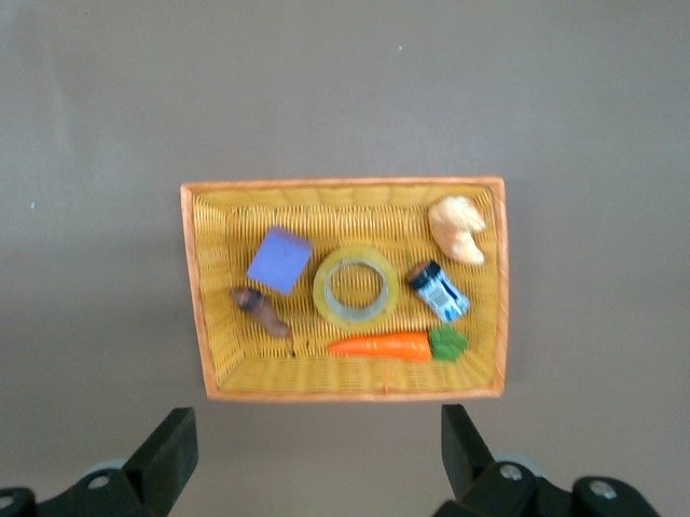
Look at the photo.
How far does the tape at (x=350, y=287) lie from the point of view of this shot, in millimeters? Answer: 579 mm
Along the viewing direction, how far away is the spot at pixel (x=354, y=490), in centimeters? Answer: 62.9 cm
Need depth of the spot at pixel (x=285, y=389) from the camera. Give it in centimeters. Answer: 55.1 cm
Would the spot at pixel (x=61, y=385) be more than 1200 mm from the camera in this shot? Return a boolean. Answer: false
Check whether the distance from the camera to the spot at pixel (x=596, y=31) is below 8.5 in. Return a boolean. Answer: false
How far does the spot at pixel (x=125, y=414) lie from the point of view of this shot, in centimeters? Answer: 61.6 cm
